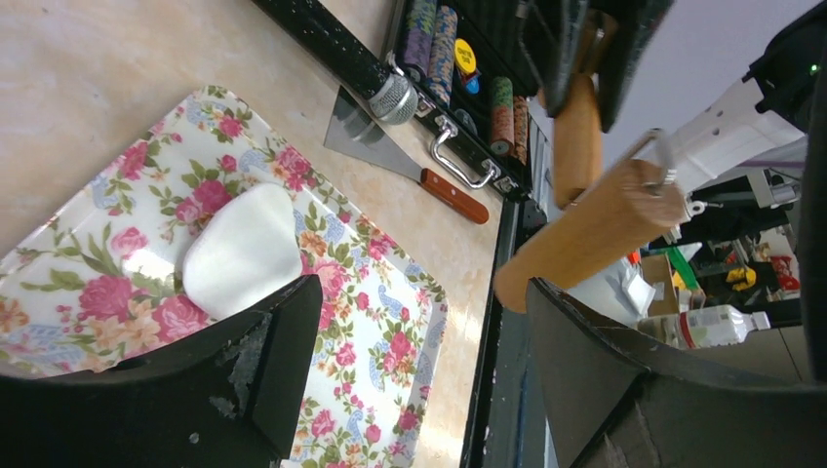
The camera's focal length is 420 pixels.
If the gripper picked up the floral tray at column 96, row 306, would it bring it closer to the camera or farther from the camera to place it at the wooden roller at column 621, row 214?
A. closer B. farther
A
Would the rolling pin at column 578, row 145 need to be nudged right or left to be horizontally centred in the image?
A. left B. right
A
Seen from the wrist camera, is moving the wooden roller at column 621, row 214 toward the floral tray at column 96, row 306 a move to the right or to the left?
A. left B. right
A
